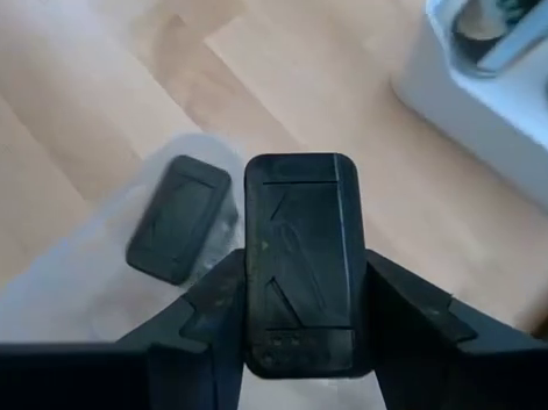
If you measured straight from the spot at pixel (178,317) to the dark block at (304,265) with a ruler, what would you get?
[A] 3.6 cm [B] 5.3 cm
A
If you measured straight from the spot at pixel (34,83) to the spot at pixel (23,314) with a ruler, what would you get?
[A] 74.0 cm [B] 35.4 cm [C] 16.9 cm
C
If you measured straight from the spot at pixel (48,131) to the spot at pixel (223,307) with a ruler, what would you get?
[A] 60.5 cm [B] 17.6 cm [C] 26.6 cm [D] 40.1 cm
C
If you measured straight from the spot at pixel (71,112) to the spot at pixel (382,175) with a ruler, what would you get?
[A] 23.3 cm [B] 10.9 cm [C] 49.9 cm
A
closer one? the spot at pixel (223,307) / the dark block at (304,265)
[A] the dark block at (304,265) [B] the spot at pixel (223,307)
B
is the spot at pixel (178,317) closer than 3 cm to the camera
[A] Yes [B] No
B
